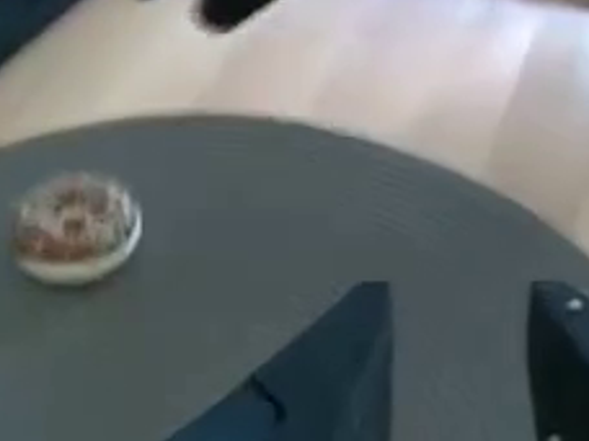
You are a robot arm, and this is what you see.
- farther item, pixel column 29, row 81 vs pixel column 187, row 406: pixel column 29, row 81
- further back: pixel column 254, row 282 or pixel column 218, row 421: pixel column 254, row 282
- additional distance pixel column 579, row 52 beyond pixel column 27, row 171: 9.5 centimeters
- pixel column 262, row 272 distance from viewpoint: 35.8 centimeters
- 3D distance between pixel column 262, row 272 and pixel column 254, row 282: 0.7 centimeters
